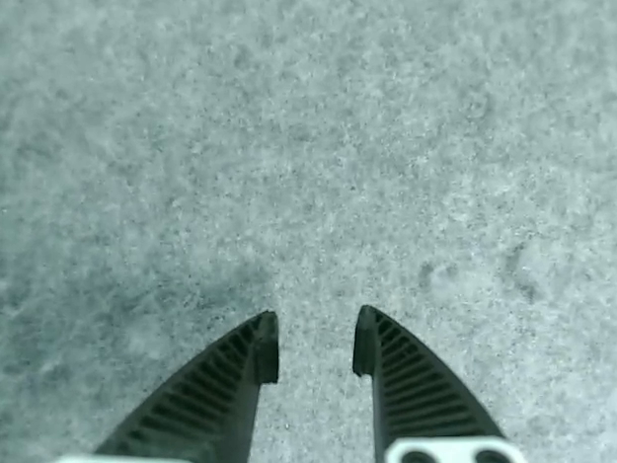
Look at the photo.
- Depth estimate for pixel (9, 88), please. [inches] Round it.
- 6 in
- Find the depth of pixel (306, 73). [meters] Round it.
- 0.17 m
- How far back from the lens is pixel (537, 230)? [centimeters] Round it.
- 17 cm
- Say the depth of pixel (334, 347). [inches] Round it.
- 7 in
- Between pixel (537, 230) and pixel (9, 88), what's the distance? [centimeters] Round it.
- 20 cm
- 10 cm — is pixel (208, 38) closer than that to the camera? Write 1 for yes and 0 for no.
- 0
